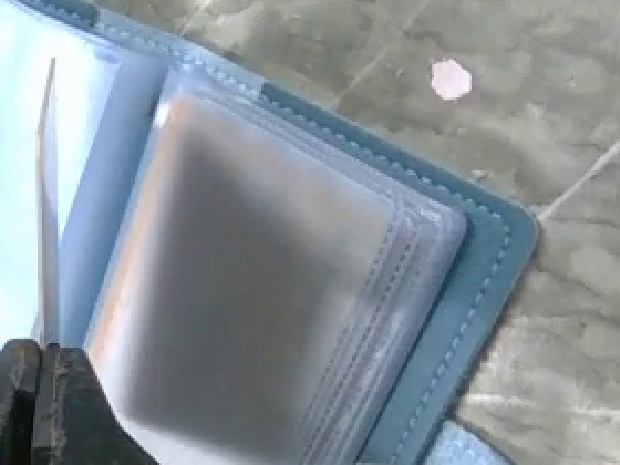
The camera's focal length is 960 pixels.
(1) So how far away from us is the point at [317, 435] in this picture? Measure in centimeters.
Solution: 19
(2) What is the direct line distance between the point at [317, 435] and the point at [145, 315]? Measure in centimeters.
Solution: 4
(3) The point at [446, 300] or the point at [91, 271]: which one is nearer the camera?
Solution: point at [446, 300]
